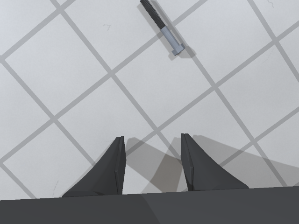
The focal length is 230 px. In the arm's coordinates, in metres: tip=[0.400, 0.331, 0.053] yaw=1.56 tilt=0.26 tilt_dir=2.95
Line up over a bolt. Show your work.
Bolt: at (163, 28)
Spot straight below the gripper: (152, 144)
Offset right in the picture ≈ 0.008 m
Offset up in the picture ≈ 0.064 m
Picture right, in the arm's axes = (cos(yaw), sin(yaw)) = (cos(1.56), sin(1.56)) = (0.011, 1.000)
Picture up, in the arm's axes = (-sin(yaw), cos(yaw)) = (-1.000, 0.011)
Move = offset right · picture right + offset up · picture up = 0.008 · (0.011, 1.000) + 0.064 · (-1.000, 0.011) = (-0.064, 0.009) m
Target = tip + move = (0.400, 0.331) + (-0.064, 0.009) = (0.336, 0.340) m
Length of the move = √((-0.064)² + 0.009²) = 0.065 m
Lined up already (within 0.02 m)? 0.065 ≥ 0.02, so no
